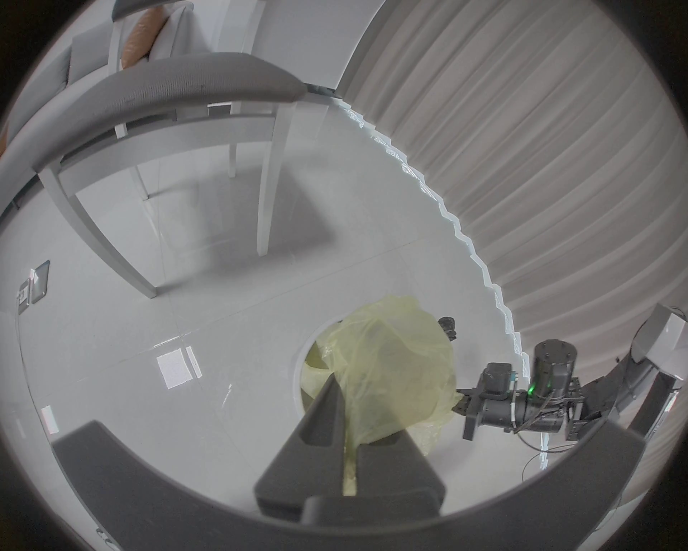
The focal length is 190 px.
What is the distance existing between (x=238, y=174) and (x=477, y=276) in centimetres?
138.1

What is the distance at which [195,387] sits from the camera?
31.7 cm

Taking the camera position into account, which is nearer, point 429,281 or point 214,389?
point 214,389

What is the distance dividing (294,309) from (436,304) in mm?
588

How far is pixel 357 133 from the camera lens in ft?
3.958

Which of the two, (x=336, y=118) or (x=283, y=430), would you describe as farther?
(x=336, y=118)

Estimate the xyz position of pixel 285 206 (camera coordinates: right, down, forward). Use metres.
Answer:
(-0.213, -0.253, 0.630)

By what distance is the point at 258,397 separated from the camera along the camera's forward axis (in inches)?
14.58

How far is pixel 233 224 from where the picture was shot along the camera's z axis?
0.522 m

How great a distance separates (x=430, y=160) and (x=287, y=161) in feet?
3.316

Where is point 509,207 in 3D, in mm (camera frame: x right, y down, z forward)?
(981, -413, 834)

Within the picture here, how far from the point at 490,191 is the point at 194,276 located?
1513mm

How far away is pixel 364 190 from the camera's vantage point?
86.9 centimetres

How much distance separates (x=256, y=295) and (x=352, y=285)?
0.299m

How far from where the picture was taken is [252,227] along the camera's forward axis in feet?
1.788

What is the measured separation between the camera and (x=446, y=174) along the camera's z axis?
106.4 centimetres

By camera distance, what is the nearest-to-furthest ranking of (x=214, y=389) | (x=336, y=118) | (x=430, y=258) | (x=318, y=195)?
(x=214, y=389), (x=318, y=195), (x=430, y=258), (x=336, y=118)

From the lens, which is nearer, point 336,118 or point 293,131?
point 293,131

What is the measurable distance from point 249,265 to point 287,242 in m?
0.142

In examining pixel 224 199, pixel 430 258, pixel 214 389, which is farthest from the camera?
pixel 430 258

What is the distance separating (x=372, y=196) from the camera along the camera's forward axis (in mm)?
877

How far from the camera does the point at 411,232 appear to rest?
0.880m

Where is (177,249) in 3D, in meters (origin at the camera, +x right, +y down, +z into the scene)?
(-0.477, -0.080, 0.417)
